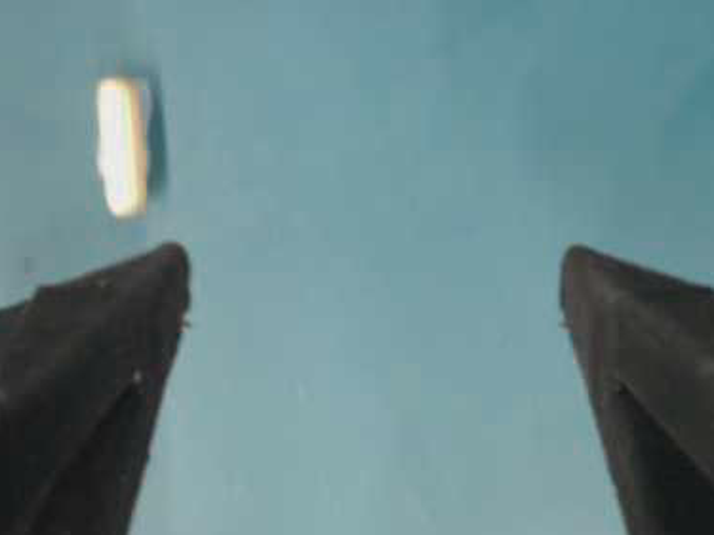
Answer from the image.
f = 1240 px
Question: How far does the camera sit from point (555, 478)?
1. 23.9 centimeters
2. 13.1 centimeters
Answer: 1

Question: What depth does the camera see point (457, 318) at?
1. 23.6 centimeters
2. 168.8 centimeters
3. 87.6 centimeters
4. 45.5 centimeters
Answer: 1

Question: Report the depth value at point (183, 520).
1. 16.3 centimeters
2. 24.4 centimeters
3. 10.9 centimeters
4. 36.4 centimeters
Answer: 2

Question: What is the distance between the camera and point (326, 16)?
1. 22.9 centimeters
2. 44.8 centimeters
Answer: 1

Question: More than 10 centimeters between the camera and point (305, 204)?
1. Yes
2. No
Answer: 1

